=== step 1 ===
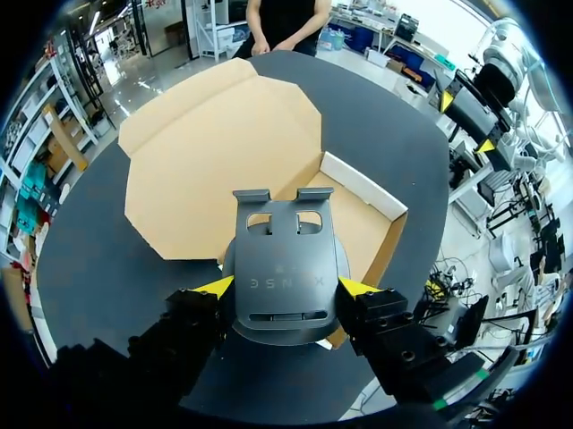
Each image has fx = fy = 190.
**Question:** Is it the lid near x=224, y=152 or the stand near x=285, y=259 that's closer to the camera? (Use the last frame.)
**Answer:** The stand.

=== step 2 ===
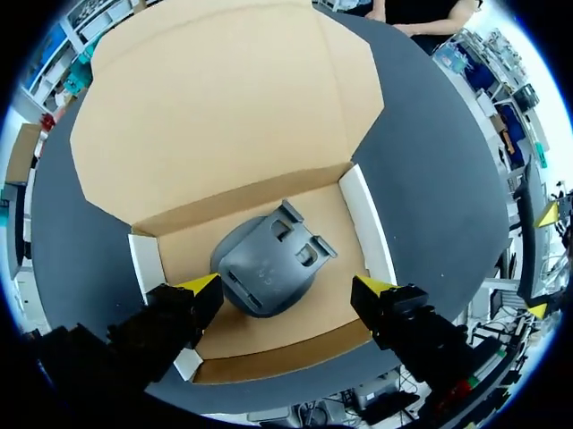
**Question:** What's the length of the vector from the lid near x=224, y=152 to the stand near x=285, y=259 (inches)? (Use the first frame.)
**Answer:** 5.2 inches.

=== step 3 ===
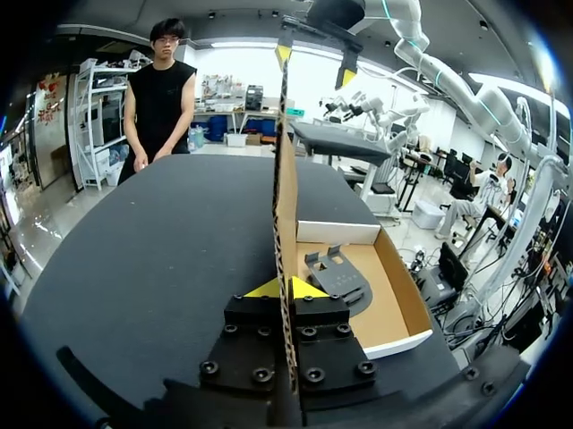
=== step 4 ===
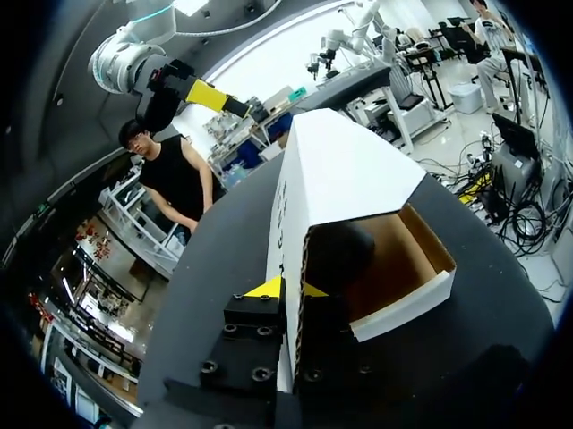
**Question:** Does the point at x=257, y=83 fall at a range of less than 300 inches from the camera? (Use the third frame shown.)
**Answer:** Yes.

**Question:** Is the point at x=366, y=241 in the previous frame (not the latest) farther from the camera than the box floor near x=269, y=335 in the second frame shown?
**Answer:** Yes.

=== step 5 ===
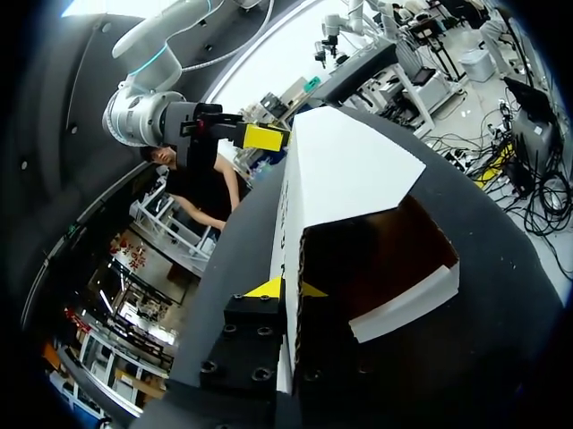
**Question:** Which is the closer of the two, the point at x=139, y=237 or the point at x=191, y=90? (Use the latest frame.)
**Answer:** The point at x=139, y=237.

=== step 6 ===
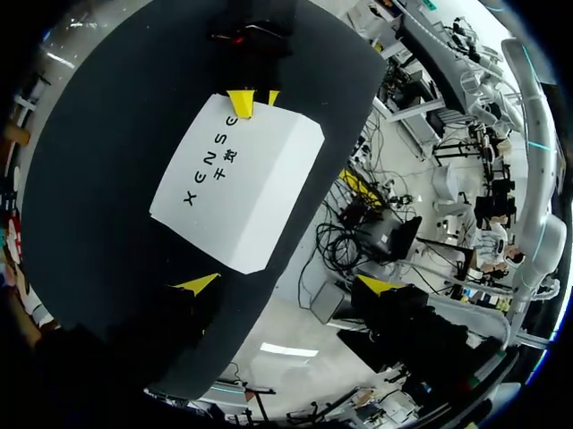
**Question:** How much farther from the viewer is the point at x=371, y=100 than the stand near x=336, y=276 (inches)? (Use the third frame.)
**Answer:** 37.5 inches.

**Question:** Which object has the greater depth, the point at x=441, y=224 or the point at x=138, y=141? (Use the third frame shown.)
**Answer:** The point at x=441, y=224.

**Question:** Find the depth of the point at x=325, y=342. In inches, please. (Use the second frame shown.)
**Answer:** 5.3 inches.

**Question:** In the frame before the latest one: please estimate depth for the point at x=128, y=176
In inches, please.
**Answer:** 113.1 inches.

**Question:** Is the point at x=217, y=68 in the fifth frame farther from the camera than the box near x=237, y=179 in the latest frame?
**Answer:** Yes.

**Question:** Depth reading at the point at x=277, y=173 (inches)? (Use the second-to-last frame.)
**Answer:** 23.6 inches.

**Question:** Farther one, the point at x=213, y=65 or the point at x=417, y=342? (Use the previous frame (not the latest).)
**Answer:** The point at x=213, y=65.

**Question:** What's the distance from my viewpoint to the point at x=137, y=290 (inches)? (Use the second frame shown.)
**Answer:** 5.5 inches.

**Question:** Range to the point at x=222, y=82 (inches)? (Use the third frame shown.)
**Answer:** 146.5 inches.

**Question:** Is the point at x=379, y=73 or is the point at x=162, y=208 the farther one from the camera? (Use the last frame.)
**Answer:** The point at x=379, y=73.

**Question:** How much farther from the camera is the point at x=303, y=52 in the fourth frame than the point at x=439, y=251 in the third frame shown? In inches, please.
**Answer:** 72.3 inches.

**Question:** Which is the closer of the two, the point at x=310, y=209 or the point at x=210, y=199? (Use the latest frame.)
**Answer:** The point at x=210, y=199.

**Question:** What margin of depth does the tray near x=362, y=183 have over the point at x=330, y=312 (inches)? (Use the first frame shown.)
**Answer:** 5.9 inches.

